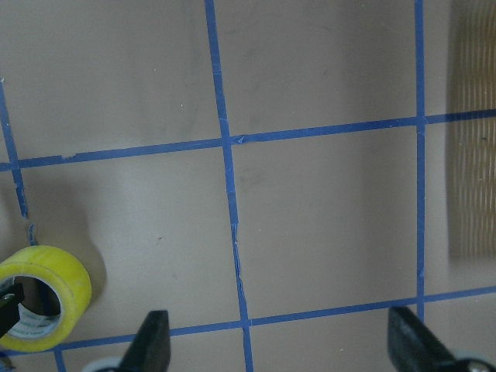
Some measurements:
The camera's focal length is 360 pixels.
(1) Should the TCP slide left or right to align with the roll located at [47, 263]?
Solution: I'd say left.
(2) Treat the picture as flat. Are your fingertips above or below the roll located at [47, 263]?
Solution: The fingertips appear below the roll located at [47, 263] in the picture.
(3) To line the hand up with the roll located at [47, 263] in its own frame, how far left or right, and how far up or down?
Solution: Move 23.7 cm left and 5.2 cm down.
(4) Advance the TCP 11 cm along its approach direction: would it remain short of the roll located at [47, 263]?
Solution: Yes.
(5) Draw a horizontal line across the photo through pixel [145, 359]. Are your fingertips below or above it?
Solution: In the photo, the fingertips are above pixel [145, 359].
